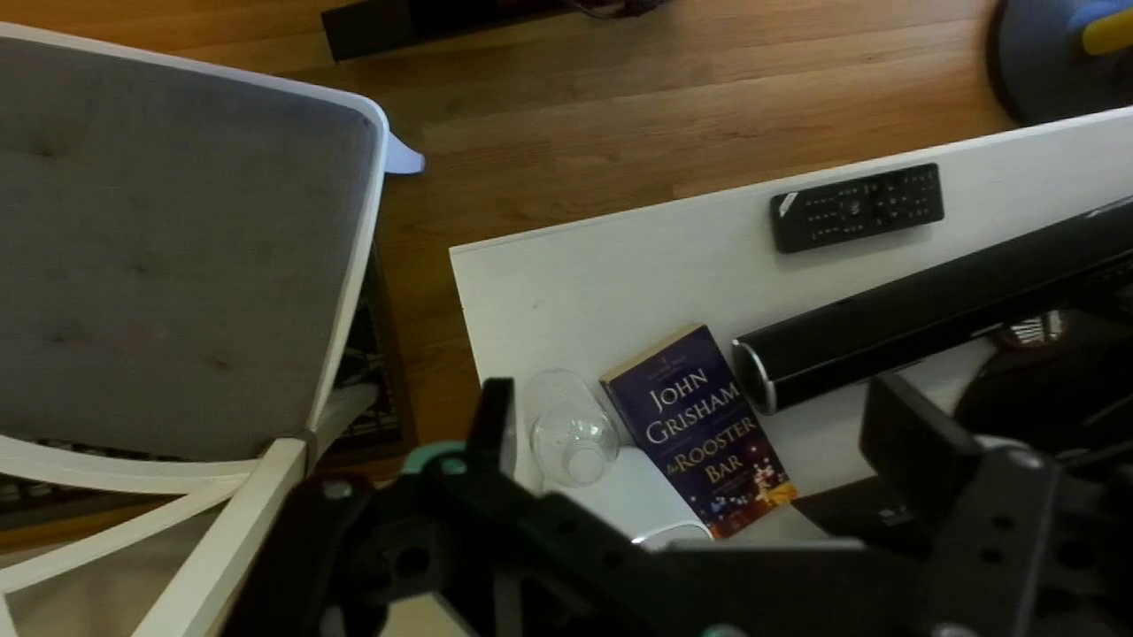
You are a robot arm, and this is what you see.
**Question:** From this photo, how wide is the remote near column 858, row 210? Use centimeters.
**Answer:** Roughly 5.4 centimeters.

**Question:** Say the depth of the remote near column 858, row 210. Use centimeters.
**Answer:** Roughly 59.5 centimeters.

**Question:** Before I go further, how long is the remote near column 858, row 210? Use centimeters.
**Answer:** Roughly 16.3 centimeters.

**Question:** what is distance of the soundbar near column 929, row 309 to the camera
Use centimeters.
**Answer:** Roughly 56.7 centimeters.

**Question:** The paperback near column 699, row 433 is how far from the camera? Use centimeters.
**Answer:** Roughly 59.5 centimeters.

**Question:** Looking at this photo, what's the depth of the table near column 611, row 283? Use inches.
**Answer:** Roughly 23.8 inches.

